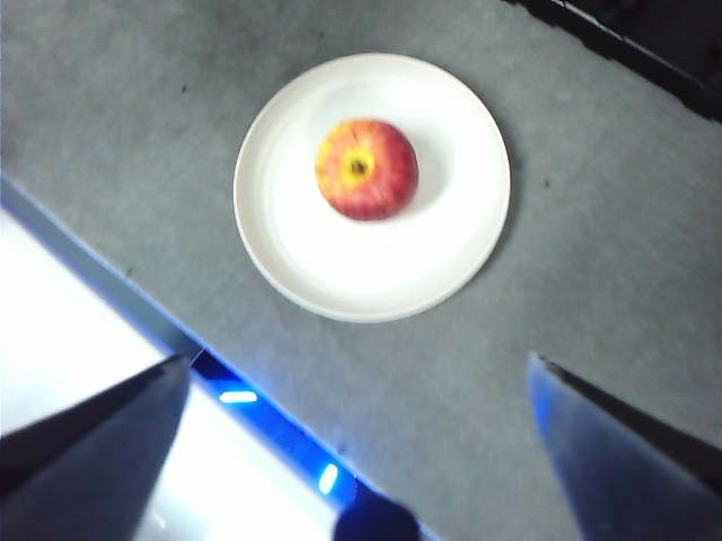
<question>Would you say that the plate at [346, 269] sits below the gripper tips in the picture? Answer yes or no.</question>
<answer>No.</answer>
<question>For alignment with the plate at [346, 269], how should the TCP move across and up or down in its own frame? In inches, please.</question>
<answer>Left: 0.7 inches, then down: 2.6 inches.</answer>
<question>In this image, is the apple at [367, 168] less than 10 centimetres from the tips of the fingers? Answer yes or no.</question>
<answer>No.</answer>
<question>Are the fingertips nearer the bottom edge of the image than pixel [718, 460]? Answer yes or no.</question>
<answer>No.</answer>
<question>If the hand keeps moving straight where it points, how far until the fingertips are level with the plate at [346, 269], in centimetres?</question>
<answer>23.6 centimetres.</answer>
